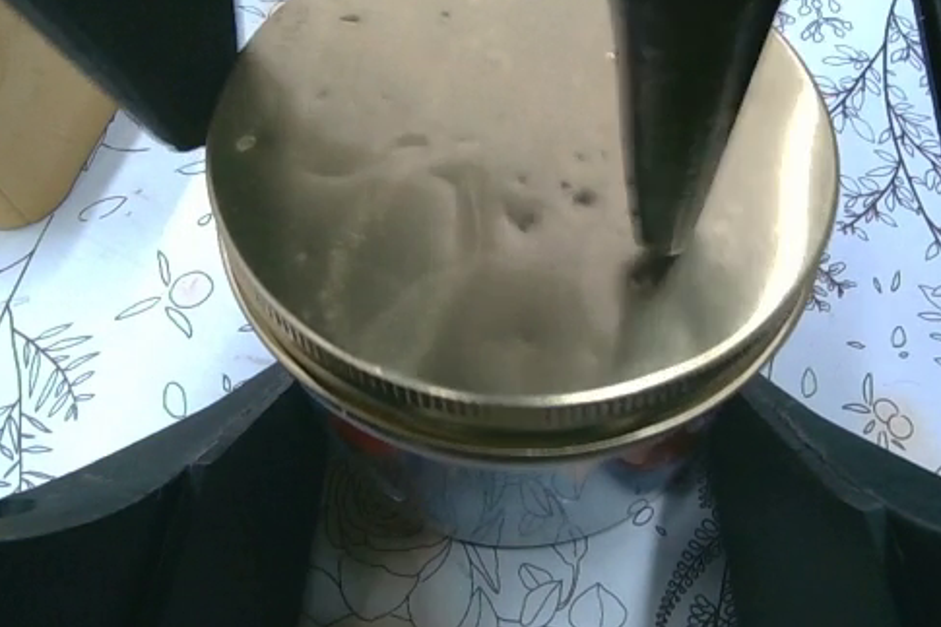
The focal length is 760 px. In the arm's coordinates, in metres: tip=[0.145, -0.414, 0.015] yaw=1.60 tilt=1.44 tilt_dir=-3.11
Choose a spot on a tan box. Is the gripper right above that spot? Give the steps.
Tan box: at (12, 119)
Spot straight below the gripper: (519, 369)
Offset right in the picture ≈ -0.108 m
Offset up in the picture ≈ 0.047 m
Picture right, in the arm's axes = (cos(yaw), sin(yaw)) = (cos(1.60), sin(1.60)) = (-0.029, 1.000)
Picture up, in the arm's axes = (-sin(yaw), cos(yaw)) = (-1.000, -0.029)
Move = offset right × picture right + offset up × picture up = -0.108 × (-0.029, 1.000) + 0.047 × (-1.000, -0.029) = (-0.044, -0.109) m
New position = tip + move = (0.145, -0.414) + (-0.044, -0.109) = (0.101, -0.523) m
Length of the move = √((-0.044)² + (-0.109)²) = 0.118 m
Lined up (within 0.02 m)? 0.118 ≥ 0.02, so no
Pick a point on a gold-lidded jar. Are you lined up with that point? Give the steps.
Gold-lidded jar: at (418, 191)
Spot straight below the gripper: (519, 369)
Offset right in the picture ≈ -0.013 m
Offset up in the picture ≈ -0.006 m, after correcting for the viewing angle (in raw pixels, the point is above the landing spot)
Picture right, in the arm's axes = (cos(yaw), sin(yaw)) = (cos(1.60), sin(1.60)) = (-0.029, 1.000)
Picture up, in the arm's axes = (-sin(yaw), cos(yaw)) = (-1.000, -0.029)
Move = offset right × picture right + offset up × picture up = -0.013 × (-0.029, 1.000) + (-0.006) × (-1.000, -0.029) = (0.006, -0.013) m
New position = tip + move = (0.145, -0.414) + (0.006, -0.013) = (0.151, -0.427) m
Length of the move = √(0.006² + (-0.013)²) = 0.014 m
Lined up (within 0.02 m)? 0.014 < 0.02, so yes
